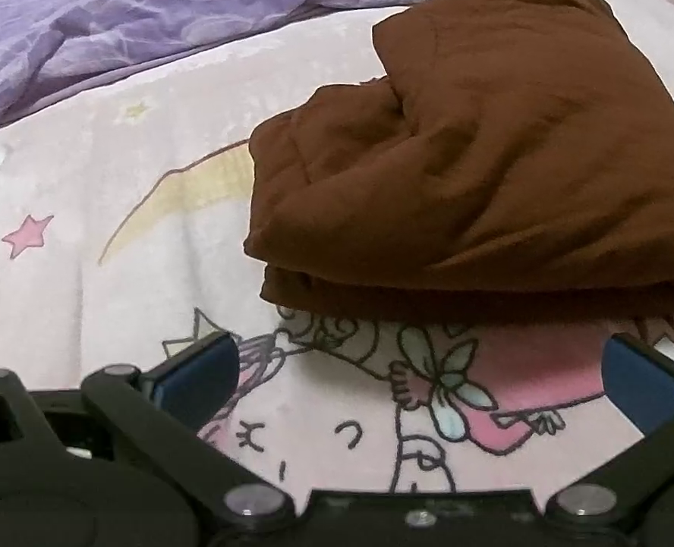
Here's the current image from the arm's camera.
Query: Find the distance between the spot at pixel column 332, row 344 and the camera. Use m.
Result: It's about 0.352 m away.
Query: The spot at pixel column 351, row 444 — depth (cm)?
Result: Estimated at 30.4 cm.
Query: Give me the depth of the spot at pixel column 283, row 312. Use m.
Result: Roughly 0.373 m.
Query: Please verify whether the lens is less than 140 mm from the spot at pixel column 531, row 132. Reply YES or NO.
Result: NO
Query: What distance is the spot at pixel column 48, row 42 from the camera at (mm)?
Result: 614 mm or so.
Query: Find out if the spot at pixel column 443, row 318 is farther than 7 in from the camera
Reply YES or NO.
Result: YES
